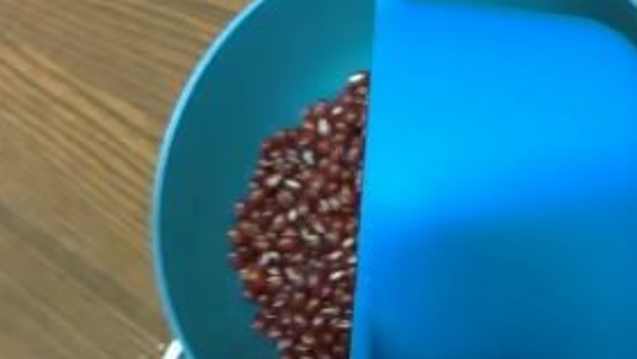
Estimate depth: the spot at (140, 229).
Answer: Around 0.349 metres.
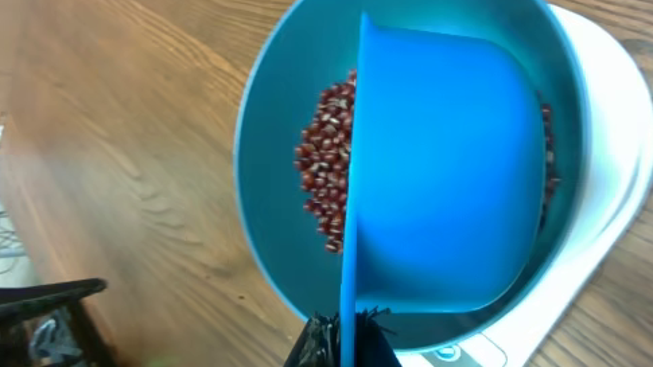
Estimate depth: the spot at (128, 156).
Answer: Around 0.513 metres.
